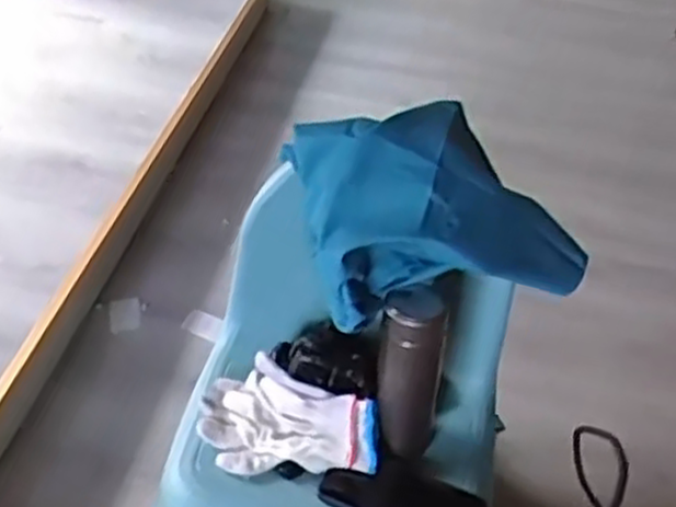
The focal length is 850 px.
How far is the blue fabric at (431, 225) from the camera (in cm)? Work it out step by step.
Opposite edges: (327, 303), (588, 258)
Actual size ~ 28.6 cm
Size in pixels = sqrt((588 - 327)**2 + (303 - 258)**2) = 265 px
Depth = focal length * actual size / size in pixels = 850 * 28.6 / 265 = 91.7 cm
